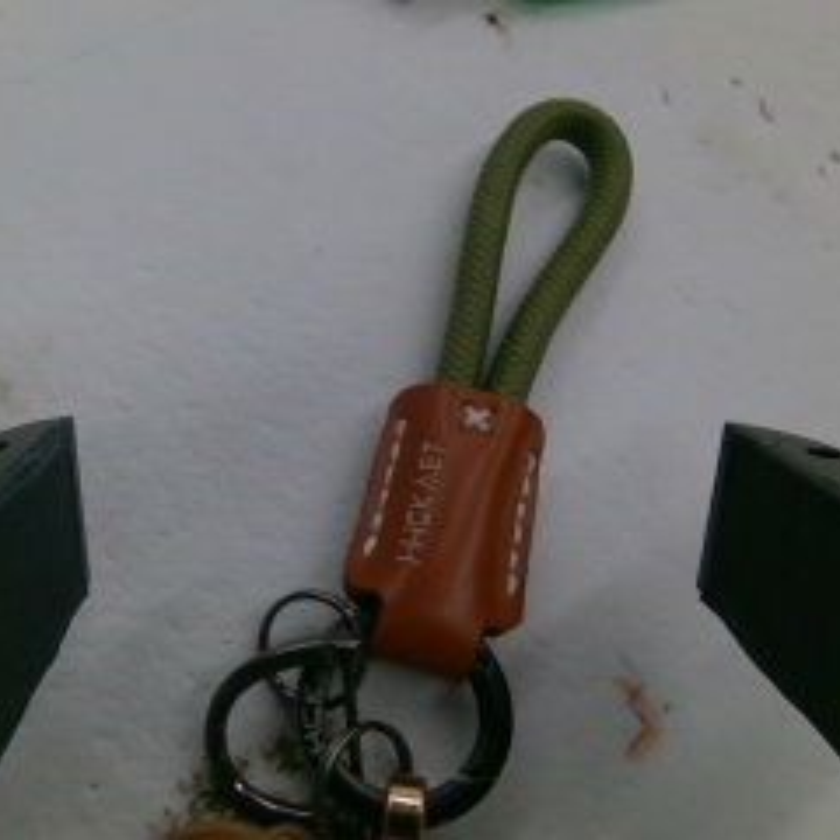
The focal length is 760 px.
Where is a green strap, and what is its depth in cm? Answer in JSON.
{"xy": [561, 120], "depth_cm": 13.8}
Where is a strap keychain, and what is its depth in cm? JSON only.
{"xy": [439, 547], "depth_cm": 9.9}
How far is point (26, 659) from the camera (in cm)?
7.6
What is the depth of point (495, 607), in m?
0.097
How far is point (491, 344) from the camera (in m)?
0.127
